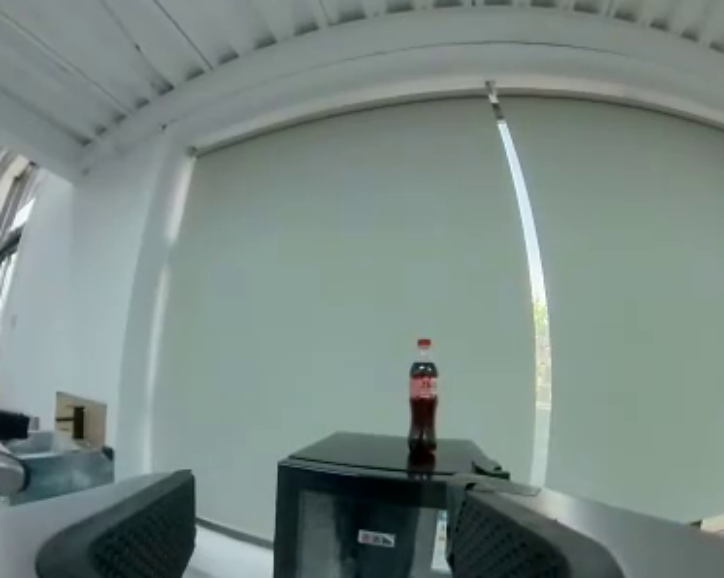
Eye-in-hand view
Prompt: At what distance from the camera does the spot at pixel (x=247, y=534) appear (centimetres)? Digits only.
Response: 91.3

Prompt: which of the spot at pixel (x=554, y=260) and the spot at pixel (x=286, y=202) does the camera see from farther away
Response: spot at pixel (x=286, y=202)

Prompt: Quick one: depth of the spot at pixel (x=348, y=357) (centimetres)? Digits only.
Response: 105.6

Prompt: how far away is the spot at pixel (x=495, y=156) from the camera in this shot
(Unit: centimetres) Digits only.
Response: 120.3

Prompt: Estimate depth: the spot at pixel (x=538, y=291). (Unit: centimetres) Digits only.
Response: 100.3

